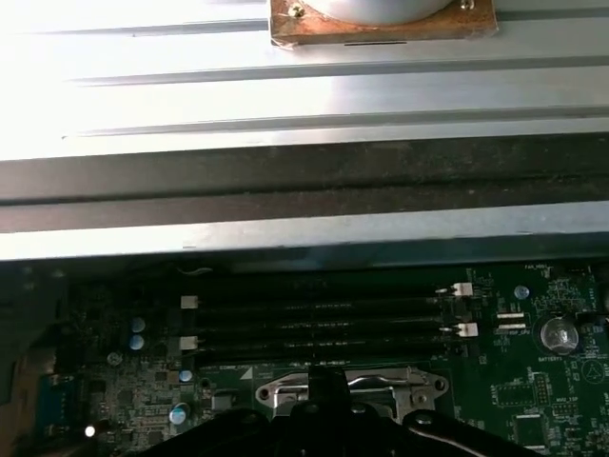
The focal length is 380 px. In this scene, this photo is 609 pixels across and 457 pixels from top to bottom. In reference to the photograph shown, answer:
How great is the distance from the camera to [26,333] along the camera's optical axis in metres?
0.155

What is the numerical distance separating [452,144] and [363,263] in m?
0.134

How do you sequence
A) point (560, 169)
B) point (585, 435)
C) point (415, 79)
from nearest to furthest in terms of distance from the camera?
point (560, 169)
point (585, 435)
point (415, 79)

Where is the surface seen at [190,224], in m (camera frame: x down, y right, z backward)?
(-0.002, -0.020, -0.067)

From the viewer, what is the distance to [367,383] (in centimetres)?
19.9

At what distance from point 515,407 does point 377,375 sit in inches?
2.99

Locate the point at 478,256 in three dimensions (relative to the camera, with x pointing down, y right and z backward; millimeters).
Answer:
(13, 93, -200)

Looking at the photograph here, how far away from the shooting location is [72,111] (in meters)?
0.261

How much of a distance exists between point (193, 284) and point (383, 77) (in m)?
0.186

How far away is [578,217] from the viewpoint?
67 millimetres

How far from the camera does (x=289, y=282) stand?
0.212m

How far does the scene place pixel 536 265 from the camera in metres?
0.215

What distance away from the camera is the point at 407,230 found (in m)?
0.067

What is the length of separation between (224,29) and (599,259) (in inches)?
11.20

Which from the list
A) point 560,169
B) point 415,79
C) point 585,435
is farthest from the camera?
point 415,79

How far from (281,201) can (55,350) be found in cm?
17.7

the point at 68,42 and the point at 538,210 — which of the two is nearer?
the point at 538,210

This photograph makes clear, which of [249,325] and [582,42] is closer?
[249,325]

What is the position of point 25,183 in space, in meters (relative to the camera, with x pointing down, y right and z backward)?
(-0.009, -0.050, -0.067)

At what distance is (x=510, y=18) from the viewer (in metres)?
0.266

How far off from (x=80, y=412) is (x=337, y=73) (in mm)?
259

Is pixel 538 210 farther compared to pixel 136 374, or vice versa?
pixel 136 374

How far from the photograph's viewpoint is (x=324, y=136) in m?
0.254
